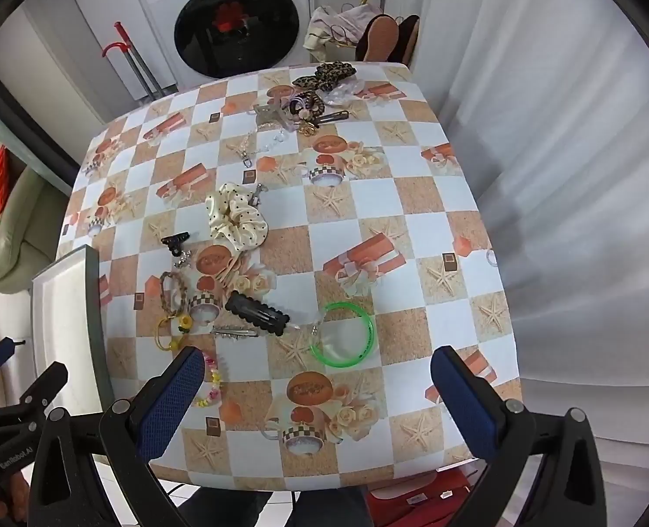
Estimate depth: the surface at (410, 311). Answer in millimetres. Answer in JSON. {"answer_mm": 317}
From the surface at (305, 204), how far is the surface at (401, 411)? Answer in millimetres. Answer in JSON. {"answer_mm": 296}
Need the farther of the surface at (305, 204) and the surface at (239, 431) from the camera. Answer in JSON. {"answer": "surface at (305, 204)"}
